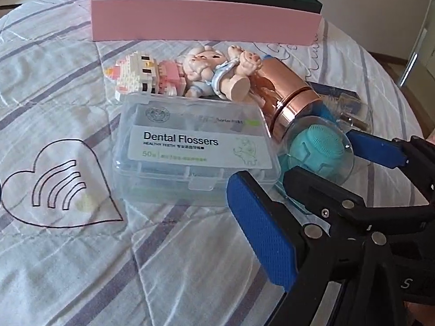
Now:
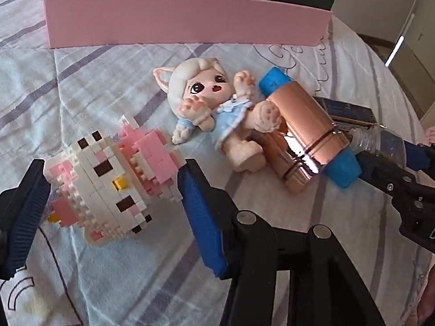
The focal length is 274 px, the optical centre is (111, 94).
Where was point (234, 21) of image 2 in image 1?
[236, 22]
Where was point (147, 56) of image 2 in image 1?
[168, 47]
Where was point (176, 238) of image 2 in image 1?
hidden
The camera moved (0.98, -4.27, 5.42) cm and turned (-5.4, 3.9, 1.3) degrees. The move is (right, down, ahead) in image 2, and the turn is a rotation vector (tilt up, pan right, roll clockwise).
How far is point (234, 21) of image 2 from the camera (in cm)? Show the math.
Same point in image 1: (236, 22)
Lens distortion: too large to triangulate
Depth by eye ≈ 21.0 cm
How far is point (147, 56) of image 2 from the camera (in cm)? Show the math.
Same point in image 1: (168, 47)
Lens distortion: small
With the camera's turn undone = (168, 47) rotated by (5.4, -3.9, -1.3) degrees = (148, 20)
Parallax in y = 20 - 56 = -36 px
Pixels from centre = 20 - 94 = -74 px
Depth = (focal length · move down - pixels from centre · move ahead) / parallax = (274 · (-4.27) - (-74) · 5.42) / (-36) = (-1169.98 - (-401.08)) / (-36) = -768.9 / (-36) = 21.4 cm
